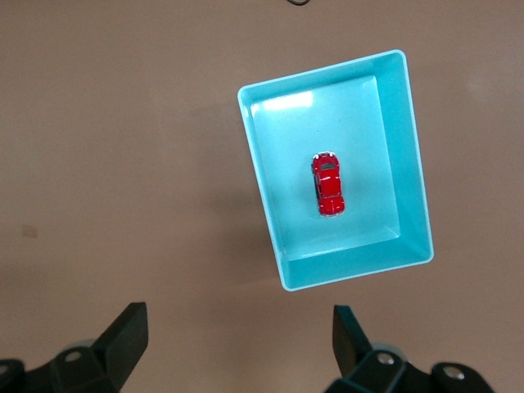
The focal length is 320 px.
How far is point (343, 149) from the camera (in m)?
0.562
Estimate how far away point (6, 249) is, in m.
0.603
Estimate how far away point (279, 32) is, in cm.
52.8
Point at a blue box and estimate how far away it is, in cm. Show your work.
Position in the image: (350, 110)
Endpoints: (319, 68), (363, 274)
Span in the image = √((363 − 319)² + (274 − 68)²) = 211 px
True span ≈ 32.6 cm
Depth = focal length × true span / span in the image = 320 × 32.6 / 211 = 49.4 cm
